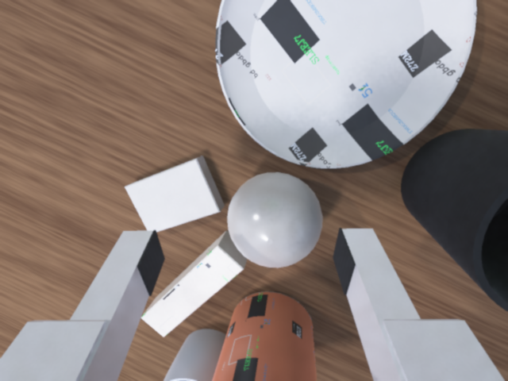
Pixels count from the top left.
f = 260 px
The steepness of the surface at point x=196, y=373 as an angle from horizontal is 89 degrees.
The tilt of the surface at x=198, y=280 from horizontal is 0 degrees.
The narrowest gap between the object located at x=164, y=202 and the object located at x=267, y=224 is 14mm.
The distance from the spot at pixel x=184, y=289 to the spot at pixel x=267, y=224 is 99mm.
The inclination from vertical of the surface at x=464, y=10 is 50 degrees.
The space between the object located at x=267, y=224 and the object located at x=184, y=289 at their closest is 15mm.
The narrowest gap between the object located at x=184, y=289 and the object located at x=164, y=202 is 19mm.
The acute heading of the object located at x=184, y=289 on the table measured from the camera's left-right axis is 47 degrees.
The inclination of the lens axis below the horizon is 70 degrees.
